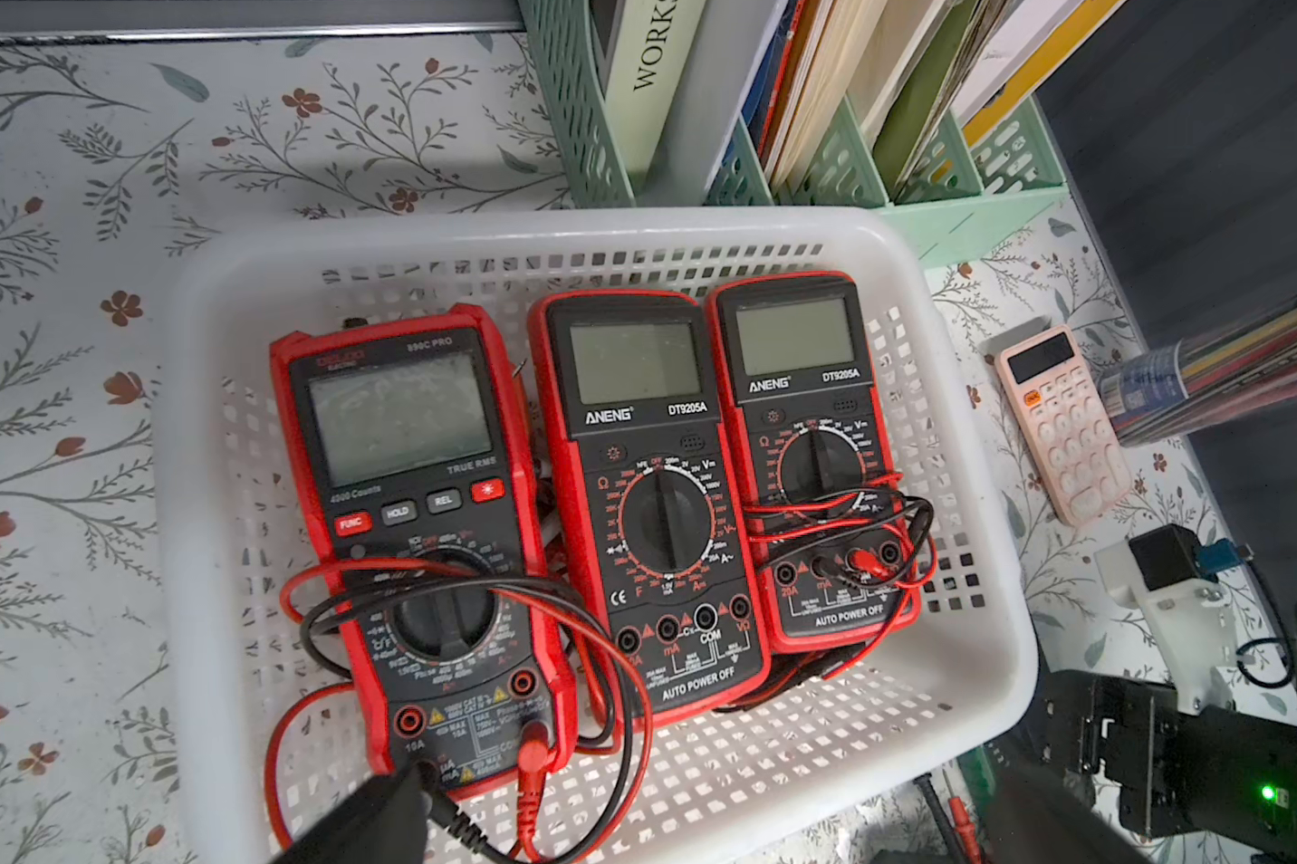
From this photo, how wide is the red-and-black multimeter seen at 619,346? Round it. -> 3 in.
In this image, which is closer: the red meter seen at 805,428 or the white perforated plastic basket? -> The white perforated plastic basket.
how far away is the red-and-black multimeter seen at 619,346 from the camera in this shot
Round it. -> 11 in.
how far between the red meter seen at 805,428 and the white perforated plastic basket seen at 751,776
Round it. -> 6 in.
